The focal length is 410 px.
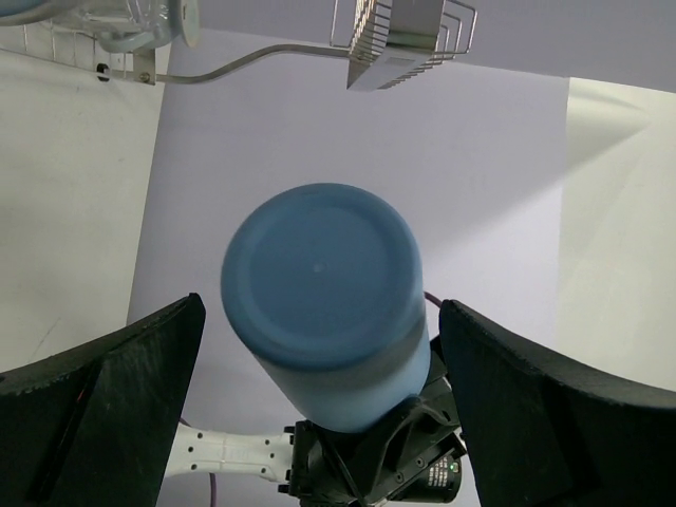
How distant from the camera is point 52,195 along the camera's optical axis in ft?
1.591

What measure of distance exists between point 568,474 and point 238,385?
785 millimetres

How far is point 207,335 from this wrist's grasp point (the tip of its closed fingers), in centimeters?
70.1

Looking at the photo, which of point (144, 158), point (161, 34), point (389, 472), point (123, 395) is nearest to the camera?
point (123, 395)

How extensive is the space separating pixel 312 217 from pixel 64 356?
0.070m

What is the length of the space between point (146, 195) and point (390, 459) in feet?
2.274

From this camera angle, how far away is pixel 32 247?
457 millimetres

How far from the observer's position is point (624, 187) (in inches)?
38.89

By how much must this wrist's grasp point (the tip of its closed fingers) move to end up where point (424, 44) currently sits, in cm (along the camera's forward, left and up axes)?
(9.1, -5.7, 14.2)

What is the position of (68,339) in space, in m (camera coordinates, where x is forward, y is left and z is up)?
(0.548, 0.360, -0.112)

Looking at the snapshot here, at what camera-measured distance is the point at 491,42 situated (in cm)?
84.0

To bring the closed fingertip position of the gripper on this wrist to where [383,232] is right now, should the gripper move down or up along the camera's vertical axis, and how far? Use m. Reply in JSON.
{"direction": "up", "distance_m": 0.024}

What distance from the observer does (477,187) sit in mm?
891

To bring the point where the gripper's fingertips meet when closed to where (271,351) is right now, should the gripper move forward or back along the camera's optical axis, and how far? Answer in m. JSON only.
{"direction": "back", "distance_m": 0.042}

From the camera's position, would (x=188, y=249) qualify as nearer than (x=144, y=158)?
No

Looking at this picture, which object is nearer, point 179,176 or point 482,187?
point 179,176

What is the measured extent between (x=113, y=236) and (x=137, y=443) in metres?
0.632

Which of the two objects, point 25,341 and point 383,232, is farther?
point 25,341

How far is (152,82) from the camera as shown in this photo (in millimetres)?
562

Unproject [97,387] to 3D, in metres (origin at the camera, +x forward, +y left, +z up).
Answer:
(0.085, 0.049, -0.027)

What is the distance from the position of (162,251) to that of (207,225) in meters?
0.100

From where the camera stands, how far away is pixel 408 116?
0.892 m

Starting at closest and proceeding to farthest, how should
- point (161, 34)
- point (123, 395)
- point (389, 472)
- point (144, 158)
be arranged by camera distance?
point (123, 395)
point (389, 472)
point (161, 34)
point (144, 158)

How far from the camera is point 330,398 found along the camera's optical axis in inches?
5.40

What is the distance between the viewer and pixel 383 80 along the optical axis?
388mm

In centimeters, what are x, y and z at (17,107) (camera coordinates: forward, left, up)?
(41.5, 32.4, 15.1)
